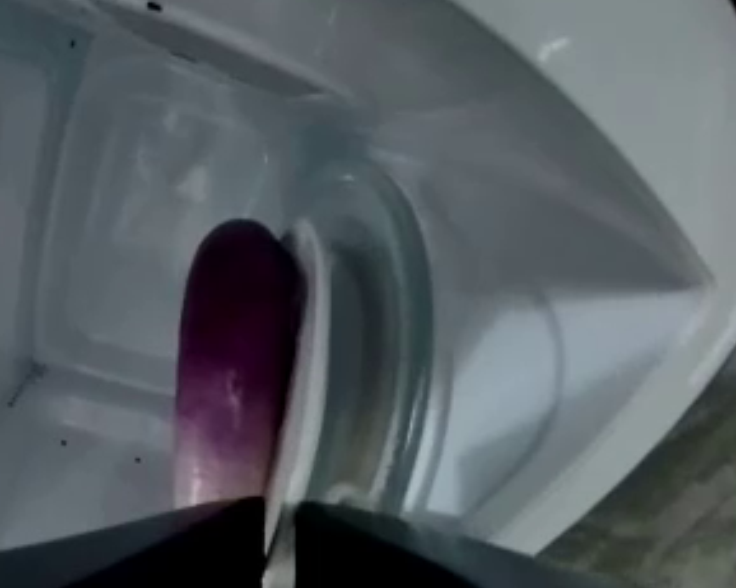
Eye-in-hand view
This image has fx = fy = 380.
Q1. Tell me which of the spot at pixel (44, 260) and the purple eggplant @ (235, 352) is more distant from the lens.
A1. the spot at pixel (44, 260)

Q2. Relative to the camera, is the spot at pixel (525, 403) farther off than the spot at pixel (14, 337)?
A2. nope

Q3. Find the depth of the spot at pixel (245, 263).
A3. 122 millimetres

